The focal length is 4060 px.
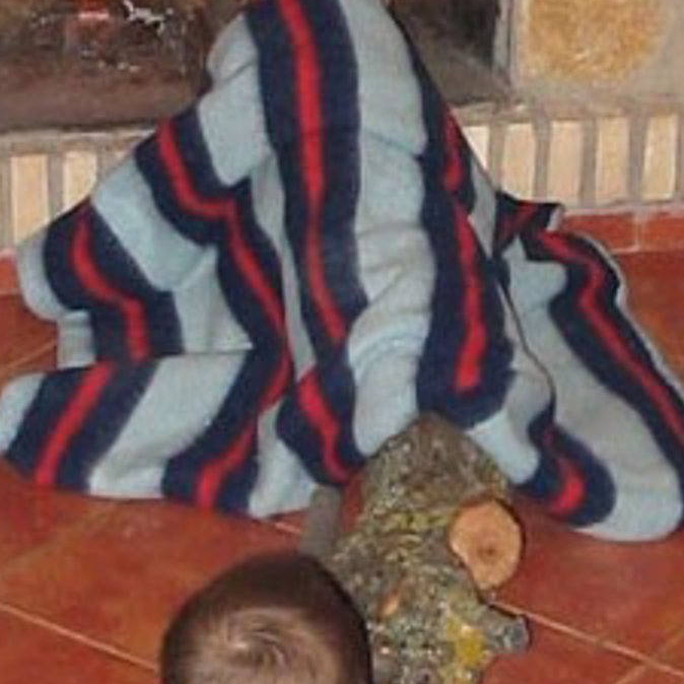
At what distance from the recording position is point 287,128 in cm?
404

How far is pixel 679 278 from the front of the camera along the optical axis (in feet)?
15.0

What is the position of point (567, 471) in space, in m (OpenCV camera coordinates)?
(0.21, 0.12, 3.80)

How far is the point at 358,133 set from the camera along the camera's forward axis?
157 inches

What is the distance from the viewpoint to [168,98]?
4.55 meters

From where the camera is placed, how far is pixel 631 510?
3779mm

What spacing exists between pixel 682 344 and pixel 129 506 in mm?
757

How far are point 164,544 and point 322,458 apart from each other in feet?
0.56

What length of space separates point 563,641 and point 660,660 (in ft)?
0.30

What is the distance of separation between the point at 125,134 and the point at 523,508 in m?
0.83

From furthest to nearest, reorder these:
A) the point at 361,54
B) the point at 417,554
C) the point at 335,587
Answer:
the point at 361,54 > the point at 417,554 > the point at 335,587

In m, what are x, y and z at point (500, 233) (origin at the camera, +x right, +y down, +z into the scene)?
(0.17, -0.12, 4.34)

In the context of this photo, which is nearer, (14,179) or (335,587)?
(335,587)

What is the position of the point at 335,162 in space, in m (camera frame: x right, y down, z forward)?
(-0.01, -0.18, 3.97)

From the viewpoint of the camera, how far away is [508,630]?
136 inches

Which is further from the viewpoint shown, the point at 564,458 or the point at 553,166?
the point at 553,166

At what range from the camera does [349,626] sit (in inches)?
101

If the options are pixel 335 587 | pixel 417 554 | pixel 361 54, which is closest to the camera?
pixel 335 587

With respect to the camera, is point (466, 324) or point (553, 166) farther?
point (553, 166)

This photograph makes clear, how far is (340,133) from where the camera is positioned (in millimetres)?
3998

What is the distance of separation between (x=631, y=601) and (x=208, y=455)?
475mm

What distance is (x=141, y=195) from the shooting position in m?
4.19

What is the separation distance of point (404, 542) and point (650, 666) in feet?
0.79
